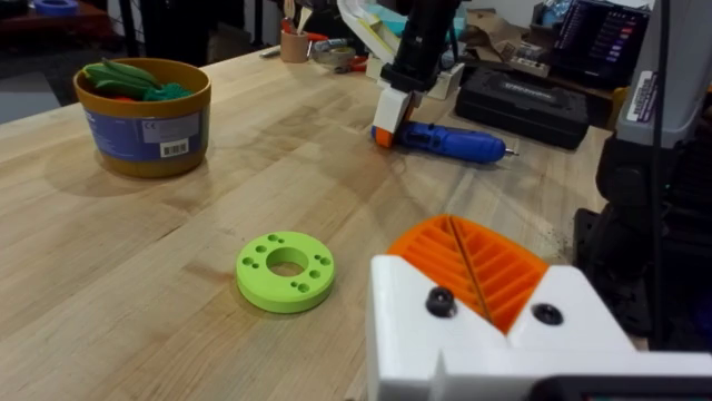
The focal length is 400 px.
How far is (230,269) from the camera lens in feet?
1.22

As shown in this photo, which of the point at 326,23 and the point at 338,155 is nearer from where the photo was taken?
the point at 338,155

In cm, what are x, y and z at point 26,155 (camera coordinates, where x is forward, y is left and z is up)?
(46.0, 37.2, 5.6)

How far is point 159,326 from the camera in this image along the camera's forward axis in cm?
31.5

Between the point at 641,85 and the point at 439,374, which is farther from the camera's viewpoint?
the point at 641,85

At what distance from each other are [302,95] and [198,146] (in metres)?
0.30

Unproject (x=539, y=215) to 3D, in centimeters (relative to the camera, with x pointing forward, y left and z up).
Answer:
(52.0, -23.9, -1.4)

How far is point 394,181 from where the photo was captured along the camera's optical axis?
53.3 centimetres

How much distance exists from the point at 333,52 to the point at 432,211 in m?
0.52

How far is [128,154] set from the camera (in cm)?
43.1

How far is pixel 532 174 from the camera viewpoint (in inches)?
23.95

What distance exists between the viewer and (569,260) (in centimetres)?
45.9

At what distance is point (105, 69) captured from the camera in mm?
435

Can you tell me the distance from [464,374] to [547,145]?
0.73m

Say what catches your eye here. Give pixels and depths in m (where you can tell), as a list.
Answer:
- ring [286, 271]
- bucket [142, 115]: 0.404 m
- screwdriver [451, 142]: 0.587 m

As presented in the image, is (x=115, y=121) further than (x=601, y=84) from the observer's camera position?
No

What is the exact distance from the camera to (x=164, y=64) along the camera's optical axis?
0.49m

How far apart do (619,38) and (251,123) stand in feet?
4.60
